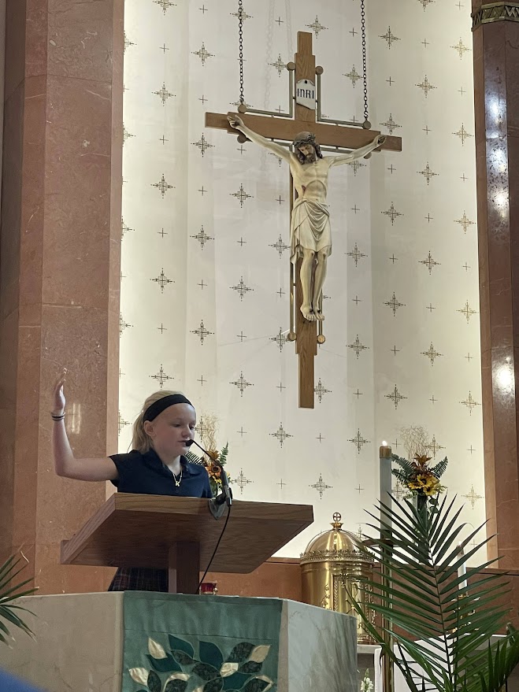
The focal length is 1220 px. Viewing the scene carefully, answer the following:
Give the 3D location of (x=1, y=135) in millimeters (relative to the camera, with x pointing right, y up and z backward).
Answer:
(-1591, 1299, -7508)

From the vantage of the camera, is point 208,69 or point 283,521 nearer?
point 283,521

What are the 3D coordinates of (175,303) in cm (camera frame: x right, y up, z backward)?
(-56, 28, -809)

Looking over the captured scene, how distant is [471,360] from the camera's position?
8688 mm

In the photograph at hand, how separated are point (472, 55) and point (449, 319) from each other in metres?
2.03

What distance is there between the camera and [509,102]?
340 inches

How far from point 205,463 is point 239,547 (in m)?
3.52

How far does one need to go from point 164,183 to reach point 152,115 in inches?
19.4

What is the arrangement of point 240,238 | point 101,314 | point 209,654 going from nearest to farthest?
point 209,654 → point 101,314 → point 240,238

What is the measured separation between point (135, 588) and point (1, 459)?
3.52 m

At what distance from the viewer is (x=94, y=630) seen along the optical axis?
9.34 feet

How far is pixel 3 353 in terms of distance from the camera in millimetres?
7066

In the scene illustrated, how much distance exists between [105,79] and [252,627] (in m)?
5.13

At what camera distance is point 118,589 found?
356cm

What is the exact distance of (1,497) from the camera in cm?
679

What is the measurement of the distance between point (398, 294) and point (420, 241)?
1.46ft

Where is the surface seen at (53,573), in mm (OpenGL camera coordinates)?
(-1115, -1230, -6566)

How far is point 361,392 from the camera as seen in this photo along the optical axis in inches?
332

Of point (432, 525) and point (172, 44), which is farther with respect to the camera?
point (172, 44)

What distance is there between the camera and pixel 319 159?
8.06 meters

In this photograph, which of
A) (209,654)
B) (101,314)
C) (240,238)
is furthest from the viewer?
(240,238)

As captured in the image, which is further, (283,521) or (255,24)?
(255,24)

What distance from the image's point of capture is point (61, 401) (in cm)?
373
